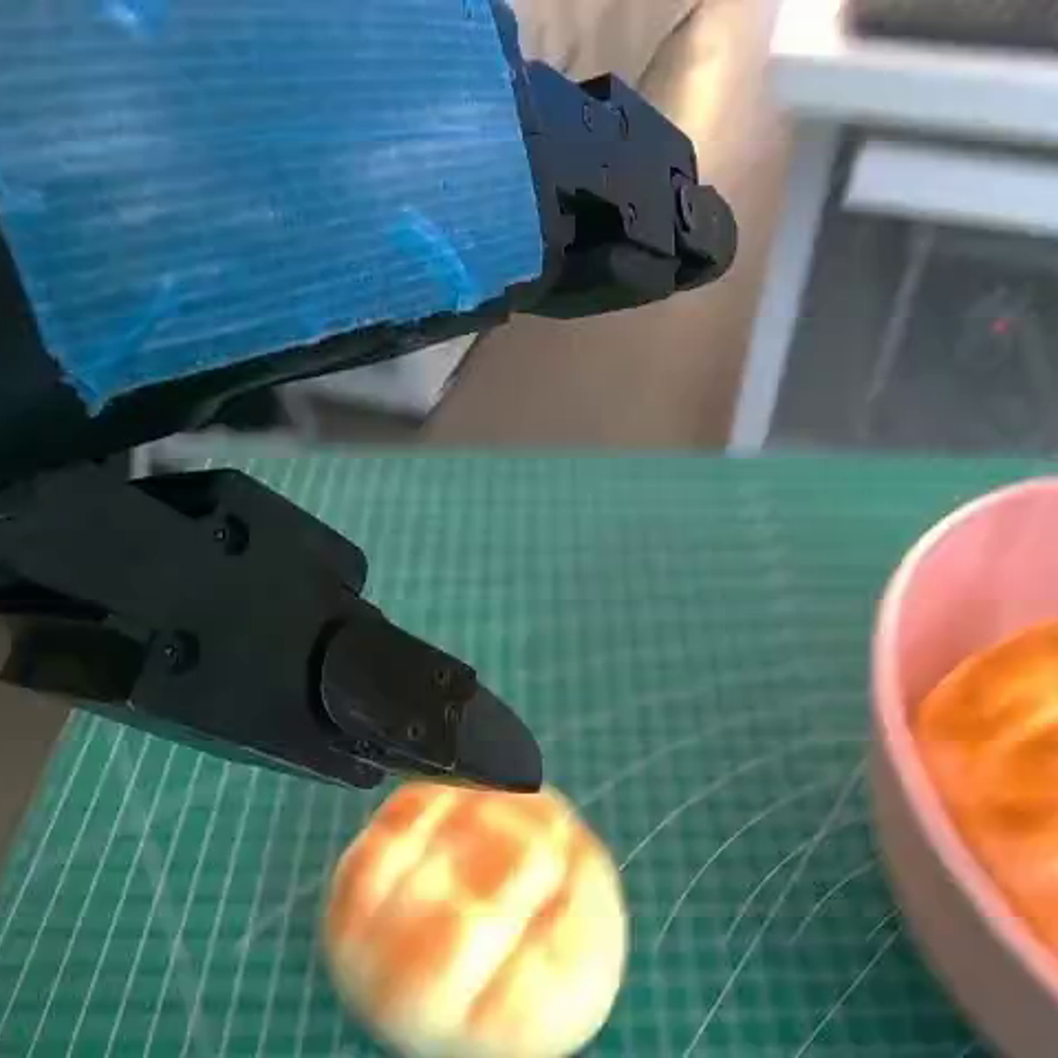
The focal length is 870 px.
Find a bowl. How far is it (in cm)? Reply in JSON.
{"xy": [942, 838], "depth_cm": 16.8}
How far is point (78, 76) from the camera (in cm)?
5.0
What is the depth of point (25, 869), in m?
0.253
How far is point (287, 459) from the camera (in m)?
0.405
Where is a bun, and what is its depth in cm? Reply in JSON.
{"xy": [481, 929], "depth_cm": 20.3}
